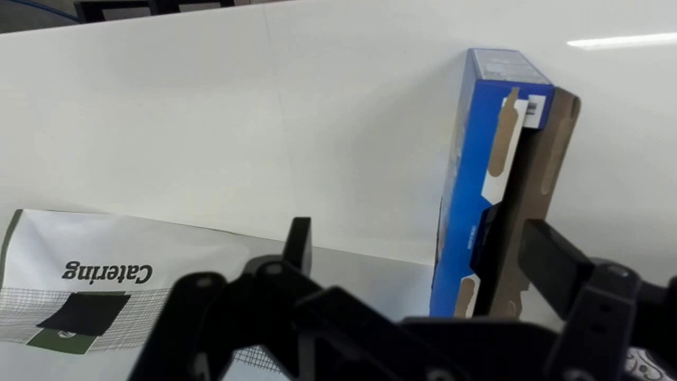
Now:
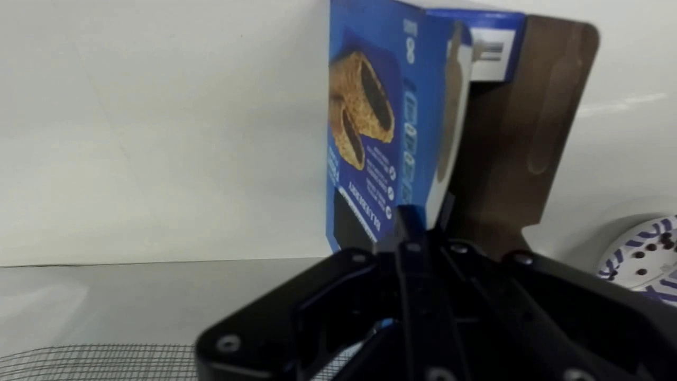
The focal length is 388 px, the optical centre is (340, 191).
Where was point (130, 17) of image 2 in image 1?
[318, 68]
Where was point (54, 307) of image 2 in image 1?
[226, 258]
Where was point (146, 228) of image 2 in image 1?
[292, 214]
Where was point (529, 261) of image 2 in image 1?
on the gripper
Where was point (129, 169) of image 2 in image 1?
[291, 170]
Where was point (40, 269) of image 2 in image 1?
[216, 232]
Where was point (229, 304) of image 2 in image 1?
[344, 281]
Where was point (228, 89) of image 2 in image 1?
[373, 121]
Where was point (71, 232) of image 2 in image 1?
[242, 208]
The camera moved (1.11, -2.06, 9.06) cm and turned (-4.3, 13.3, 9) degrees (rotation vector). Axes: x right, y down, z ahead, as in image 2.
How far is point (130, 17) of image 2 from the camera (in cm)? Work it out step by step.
In image 1: (318, 68)
Lens distortion: small
With the camera's turn undone = (318, 68) rotated by (4.3, -13.3, -9) degrees = (200, 41)
Parallax in x = 200 − 130 = 70 px
Pixels from centre = 200 − 340 = -140 px
Depth = (focal length × move right − pixels from centre × move ahead) / parallax = (388 × 1.11 − (-140) × 9.06) / 70 = (430.68 − (-1268.4)) / 70 = 1699.08 / 70 = 24.3 cm
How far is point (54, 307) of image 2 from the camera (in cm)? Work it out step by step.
In image 1: (226, 258)
Lens distortion: small
With the camera's turn undone = (226, 258) rotated by (4.3, -13.3, -9) degrees = (133, 259)
Parallax in x = 133 − 54 = 79 px
Pixels from centre = 133 − 340 = -207 px
Depth = (focal length × move right − pixels from centre × move ahead) / parallax = (388 × 1.11 − (-207) × 9.06) / 79 = (430.68 − (-1875.42)) / 79 = 2306.1 / 79 = 29.2 cm
